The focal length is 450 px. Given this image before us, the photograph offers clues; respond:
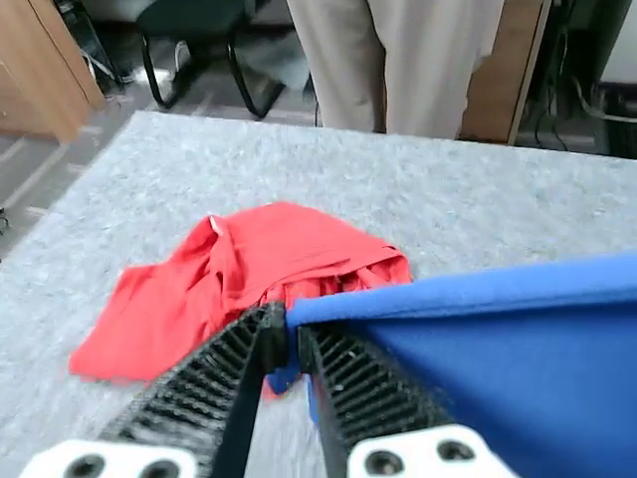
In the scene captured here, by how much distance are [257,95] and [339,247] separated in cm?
136.1

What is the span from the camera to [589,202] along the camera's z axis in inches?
16.08

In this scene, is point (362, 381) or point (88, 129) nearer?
point (362, 381)

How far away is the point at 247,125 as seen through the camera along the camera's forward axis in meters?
0.581

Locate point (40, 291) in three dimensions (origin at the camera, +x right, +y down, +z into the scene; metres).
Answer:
(-0.282, 0.061, 0.481)

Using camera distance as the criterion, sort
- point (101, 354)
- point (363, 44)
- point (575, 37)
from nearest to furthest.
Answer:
1. point (101, 354)
2. point (363, 44)
3. point (575, 37)

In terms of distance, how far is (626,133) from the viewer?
106.1 cm

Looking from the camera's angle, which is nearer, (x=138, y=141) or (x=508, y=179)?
(x=508, y=179)

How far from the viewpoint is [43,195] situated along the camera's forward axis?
1.581 meters

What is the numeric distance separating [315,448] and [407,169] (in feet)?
0.941

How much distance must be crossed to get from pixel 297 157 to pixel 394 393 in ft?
1.490

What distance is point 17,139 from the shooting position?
1837 mm

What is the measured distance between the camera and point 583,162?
1.431 feet

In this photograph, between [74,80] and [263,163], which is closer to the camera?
[263,163]

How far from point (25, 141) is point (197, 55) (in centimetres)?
77.3

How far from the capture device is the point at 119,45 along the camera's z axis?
2161mm

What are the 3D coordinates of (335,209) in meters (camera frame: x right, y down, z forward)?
(0.030, -0.025, 0.465)

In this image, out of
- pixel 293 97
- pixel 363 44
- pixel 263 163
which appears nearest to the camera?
pixel 263 163

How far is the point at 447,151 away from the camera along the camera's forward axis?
1.582 feet

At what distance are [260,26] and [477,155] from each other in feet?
5.403

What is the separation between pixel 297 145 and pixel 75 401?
345 millimetres

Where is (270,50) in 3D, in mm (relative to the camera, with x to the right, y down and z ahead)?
(-148, -737, 1828)

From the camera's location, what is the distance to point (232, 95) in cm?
173.4
